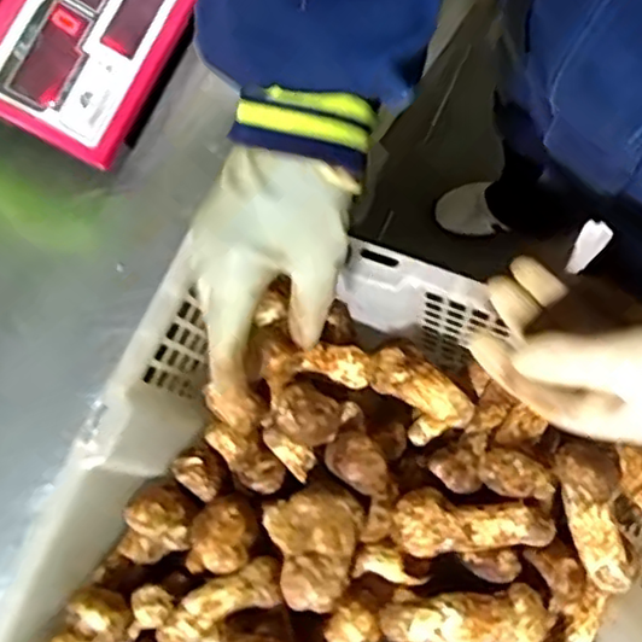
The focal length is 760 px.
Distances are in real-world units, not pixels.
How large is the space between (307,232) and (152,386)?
17.0 cm

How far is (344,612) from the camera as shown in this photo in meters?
0.480

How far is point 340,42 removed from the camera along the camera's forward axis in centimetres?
32.6

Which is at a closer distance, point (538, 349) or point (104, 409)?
point (538, 349)

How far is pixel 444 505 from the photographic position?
46.5cm

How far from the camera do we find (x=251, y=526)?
47.9cm

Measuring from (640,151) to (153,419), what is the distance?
1.070ft

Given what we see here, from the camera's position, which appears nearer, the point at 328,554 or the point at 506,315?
the point at 506,315

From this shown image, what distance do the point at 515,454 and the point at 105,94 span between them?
34.7 cm

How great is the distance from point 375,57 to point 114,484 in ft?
1.026

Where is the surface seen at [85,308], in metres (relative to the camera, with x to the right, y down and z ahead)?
(-0.156, -0.009, 0.518)

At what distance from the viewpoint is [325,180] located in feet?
1.176

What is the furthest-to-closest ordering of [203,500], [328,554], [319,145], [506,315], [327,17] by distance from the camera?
[203,500] → [328,554] → [506,315] → [319,145] → [327,17]

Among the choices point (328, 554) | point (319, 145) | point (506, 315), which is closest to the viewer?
point (319, 145)

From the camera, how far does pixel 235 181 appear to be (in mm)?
372

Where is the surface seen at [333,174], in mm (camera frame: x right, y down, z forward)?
(6, -70, 358)

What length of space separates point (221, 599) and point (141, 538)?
0.236ft

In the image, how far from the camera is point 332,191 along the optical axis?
0.364 metres

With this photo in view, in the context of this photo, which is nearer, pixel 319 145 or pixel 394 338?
pixel 319 145

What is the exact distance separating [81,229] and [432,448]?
0.932 feet

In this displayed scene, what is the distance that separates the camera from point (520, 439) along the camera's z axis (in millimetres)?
463

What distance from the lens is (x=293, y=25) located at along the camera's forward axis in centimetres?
32.2

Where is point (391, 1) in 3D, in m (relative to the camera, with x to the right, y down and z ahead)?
(0.031, -0.139, 0.323)
